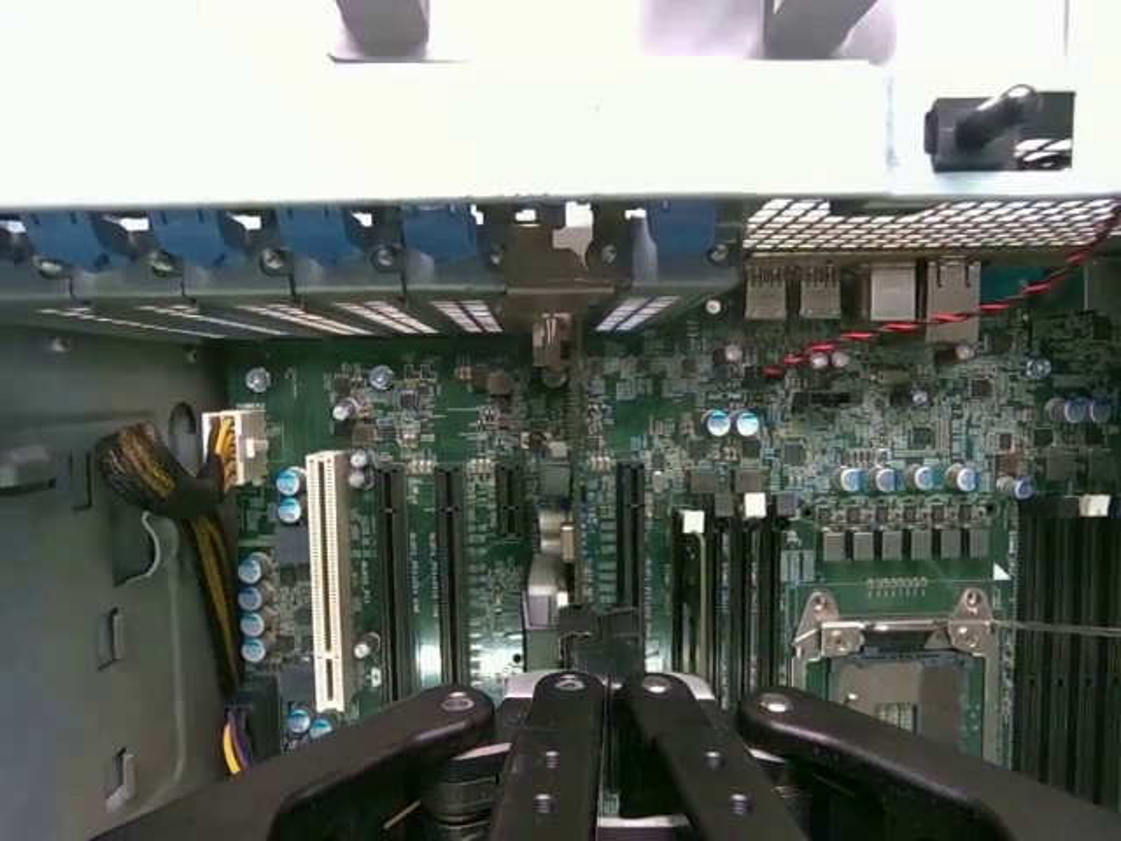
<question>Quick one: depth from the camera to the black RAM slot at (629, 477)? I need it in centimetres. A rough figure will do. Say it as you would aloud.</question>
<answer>Twenty-three centimetres</answer>
